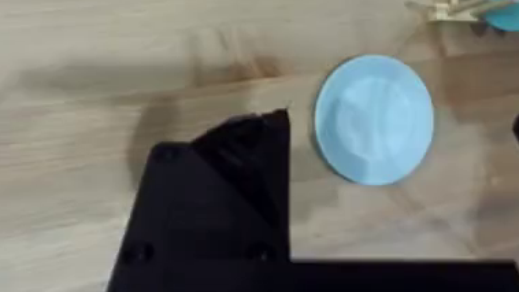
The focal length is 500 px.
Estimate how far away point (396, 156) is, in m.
0.445
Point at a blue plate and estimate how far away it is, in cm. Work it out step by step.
Location: (374, 110)
Edge pixels: (374, 55), (374, 184)
Size in pixels = 184 - 55 = 129 px
Physical size ≈ 11.3 cm
Distance from the camera = focal length × physical size / size in pixels = 500 × 11.3 / 129 = 43.8 cm
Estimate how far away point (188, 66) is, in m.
0.403
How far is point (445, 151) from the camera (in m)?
0.468
